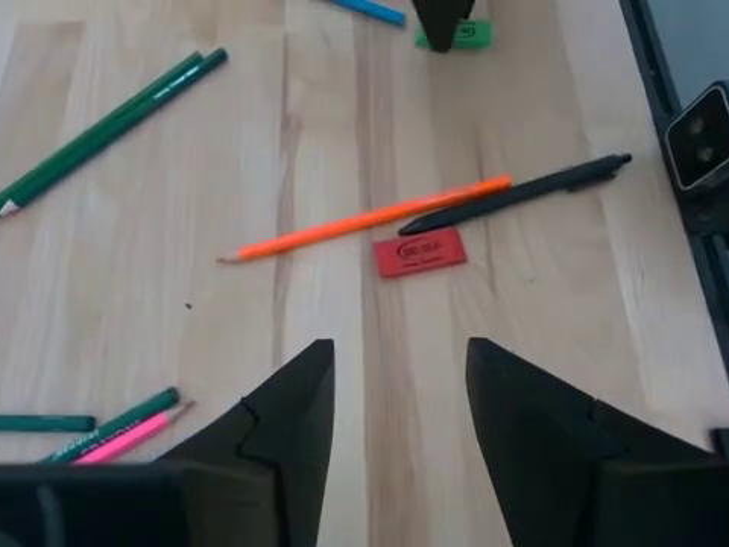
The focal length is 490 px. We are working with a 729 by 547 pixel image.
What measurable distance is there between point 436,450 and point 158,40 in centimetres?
31.6

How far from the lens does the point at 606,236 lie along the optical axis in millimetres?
278

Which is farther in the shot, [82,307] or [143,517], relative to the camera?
[82,307]

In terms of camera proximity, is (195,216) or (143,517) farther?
(195,216)

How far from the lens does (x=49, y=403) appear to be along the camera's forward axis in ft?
0.802

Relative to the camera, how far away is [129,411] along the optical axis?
24.0cm

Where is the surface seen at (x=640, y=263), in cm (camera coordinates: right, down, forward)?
(15.2, -0.5, 27.2)

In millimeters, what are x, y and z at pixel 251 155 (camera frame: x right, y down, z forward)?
(-69, -71, 298)

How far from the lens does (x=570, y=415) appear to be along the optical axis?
0.070m

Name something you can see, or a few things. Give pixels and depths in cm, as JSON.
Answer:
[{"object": "orange pencil", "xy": [362, 218], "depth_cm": 27.8}, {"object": "red eraser", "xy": [421, 254], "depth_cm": 26.8}, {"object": "black pen", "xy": [521, 192], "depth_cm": 28.1}]

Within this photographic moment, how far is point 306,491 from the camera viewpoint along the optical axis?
7.4cm

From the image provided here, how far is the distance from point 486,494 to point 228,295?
16.4cm

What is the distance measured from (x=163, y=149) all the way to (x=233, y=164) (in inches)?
1.80

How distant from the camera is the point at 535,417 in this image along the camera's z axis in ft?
0.240

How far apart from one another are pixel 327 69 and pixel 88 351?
0.223 metres

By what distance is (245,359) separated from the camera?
253mm

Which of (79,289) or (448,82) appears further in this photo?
(448,82)

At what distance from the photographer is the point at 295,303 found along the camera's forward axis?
0.264 meters
